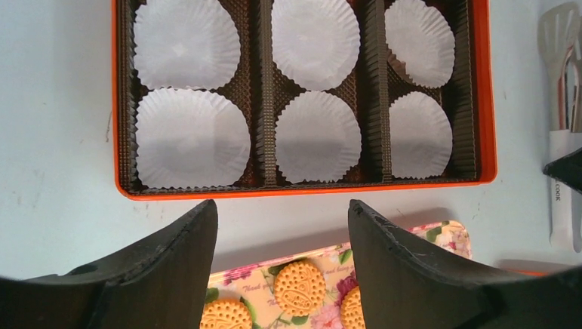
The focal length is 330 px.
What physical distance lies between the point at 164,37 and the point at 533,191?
17.23 inches

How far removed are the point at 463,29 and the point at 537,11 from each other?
0.541 ft

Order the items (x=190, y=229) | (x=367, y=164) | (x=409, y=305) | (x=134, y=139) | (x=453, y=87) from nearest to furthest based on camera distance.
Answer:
(x=409, y=305), (x=190, y=229), (x=134, y=139), (x=367, y=164), (x=453, y=87)

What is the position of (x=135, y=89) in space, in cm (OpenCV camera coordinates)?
(-11.8, -5.7, 24.4)

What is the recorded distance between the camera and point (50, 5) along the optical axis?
0.250m

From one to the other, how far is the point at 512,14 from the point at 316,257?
37.1 cm

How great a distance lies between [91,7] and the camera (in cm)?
25.9

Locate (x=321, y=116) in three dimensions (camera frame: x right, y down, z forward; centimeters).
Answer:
(2.7, -4.3, 29.6)

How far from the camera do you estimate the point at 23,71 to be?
0.797 feet

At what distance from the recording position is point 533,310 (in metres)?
0.043

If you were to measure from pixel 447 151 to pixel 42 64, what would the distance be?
371 millimetres

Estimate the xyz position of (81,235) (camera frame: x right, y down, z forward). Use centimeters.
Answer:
(-16.5, 5.6, 24.9)

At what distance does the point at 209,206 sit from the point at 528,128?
1.367 feet

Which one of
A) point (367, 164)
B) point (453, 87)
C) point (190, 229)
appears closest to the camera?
point (190, 229)

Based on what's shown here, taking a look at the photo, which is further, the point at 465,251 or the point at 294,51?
the point at 465,251

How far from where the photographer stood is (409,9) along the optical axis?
1.076 feet

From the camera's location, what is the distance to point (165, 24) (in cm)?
26.3

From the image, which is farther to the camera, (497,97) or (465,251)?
(497,97)

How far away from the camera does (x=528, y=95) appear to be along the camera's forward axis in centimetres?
39.5

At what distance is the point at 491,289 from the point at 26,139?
304mm

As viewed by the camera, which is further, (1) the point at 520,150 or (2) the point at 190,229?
(1) the point at 520,150

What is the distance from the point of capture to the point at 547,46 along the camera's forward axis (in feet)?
1.338

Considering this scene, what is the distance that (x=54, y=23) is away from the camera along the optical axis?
25.1cm
